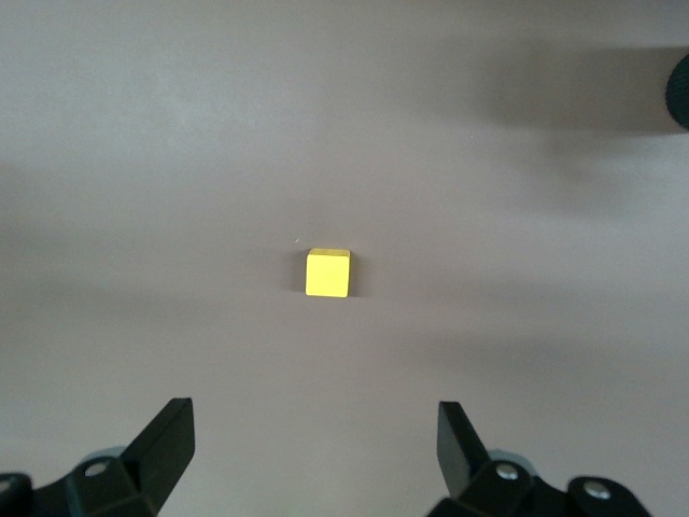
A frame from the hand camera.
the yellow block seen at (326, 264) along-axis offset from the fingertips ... 13 inches
